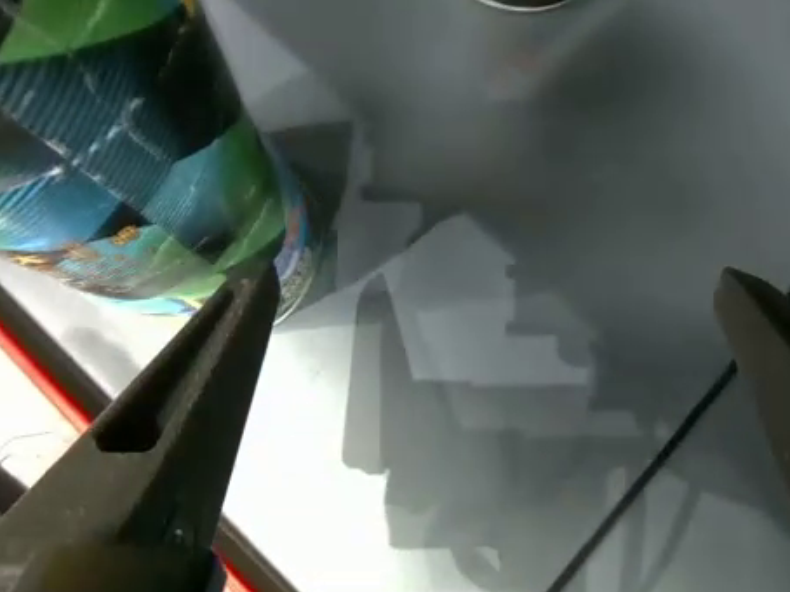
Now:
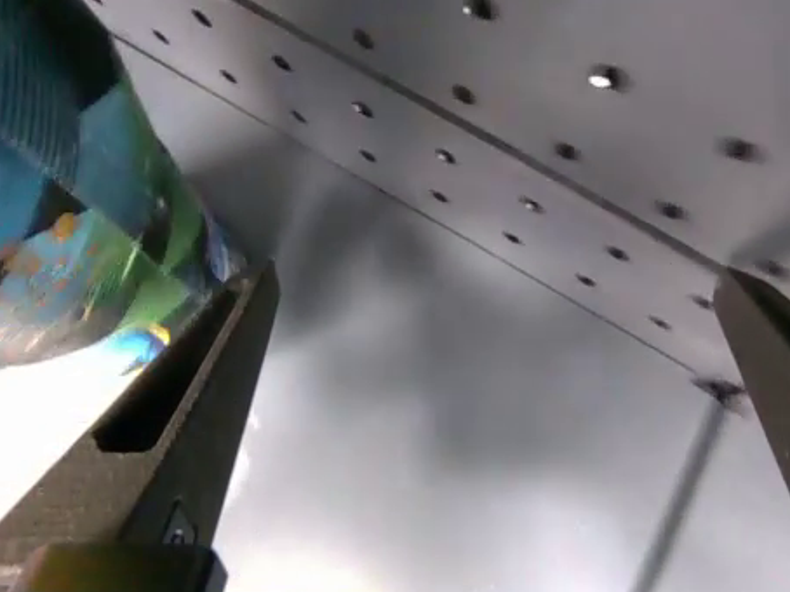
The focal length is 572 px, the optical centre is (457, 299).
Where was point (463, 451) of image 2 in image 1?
[721, 126]
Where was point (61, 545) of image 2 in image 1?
on the gripper
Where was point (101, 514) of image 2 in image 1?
on the gripper
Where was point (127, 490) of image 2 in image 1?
on the gripper
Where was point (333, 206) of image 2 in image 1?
out of view
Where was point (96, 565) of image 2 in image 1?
on the gripper
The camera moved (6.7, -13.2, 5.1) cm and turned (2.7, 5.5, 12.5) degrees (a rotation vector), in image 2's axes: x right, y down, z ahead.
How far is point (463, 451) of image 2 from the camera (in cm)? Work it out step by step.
Same point in image 1: (721, 126)
Lens distortion: small
Corrected for the turn = (721, 126) rotated by (-2.7, -5.5, -12.5) degrees = (616, 116)
Disparity in y = 116 - 451 = -335 px
Pixels from centre = 116 - 299 = -183 px
Depth = (focal length * move down - pixels from centre * move ahead) / disparity = (572 * (-13.2) - (-183) * 5.1) / (-335) = (-7550.4 - (-933.3)) / (-335) = -6617.1 / (-335) = 19.8 cm
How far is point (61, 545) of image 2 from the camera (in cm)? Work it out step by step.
Same point in image 1: it moves with the camera, so can't triangulate
Estimated depth ~ 6.3 cm
